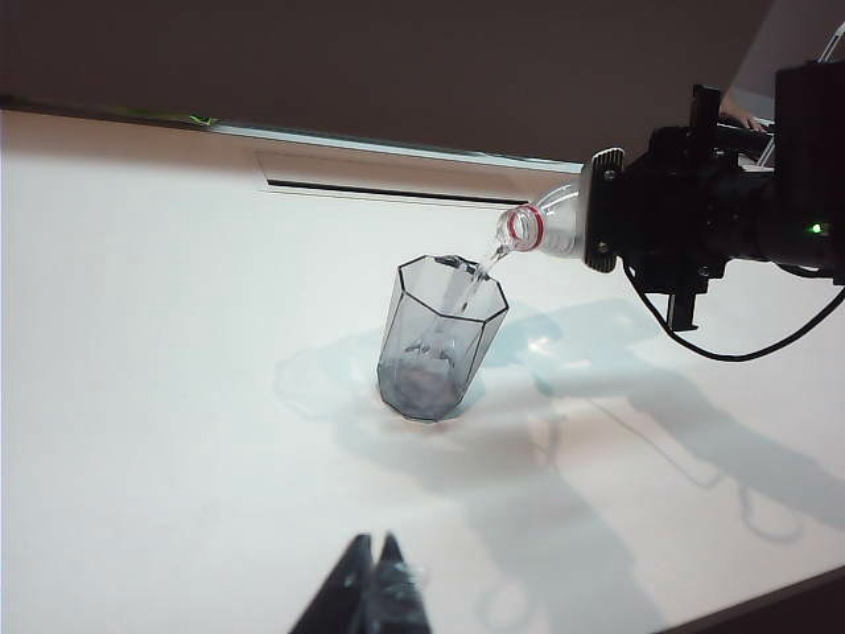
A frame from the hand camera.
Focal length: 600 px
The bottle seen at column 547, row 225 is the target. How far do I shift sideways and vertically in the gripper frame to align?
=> 3.4 inches right, then 2.8 inches down
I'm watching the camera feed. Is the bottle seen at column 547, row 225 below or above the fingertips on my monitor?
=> above
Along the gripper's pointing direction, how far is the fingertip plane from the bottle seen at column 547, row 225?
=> roughly 13.6 inches
